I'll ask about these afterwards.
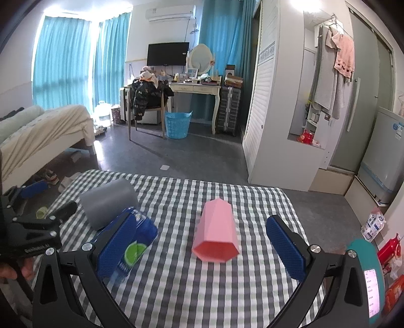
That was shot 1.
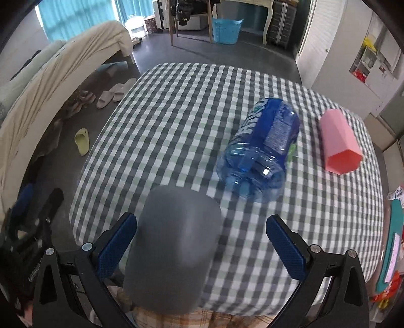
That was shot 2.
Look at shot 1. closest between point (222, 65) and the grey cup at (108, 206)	The grey cup at (108, 206)
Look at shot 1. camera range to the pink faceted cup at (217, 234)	19 centimetres
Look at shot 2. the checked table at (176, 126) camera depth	22 centimetres
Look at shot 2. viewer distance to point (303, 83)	102 centimetres
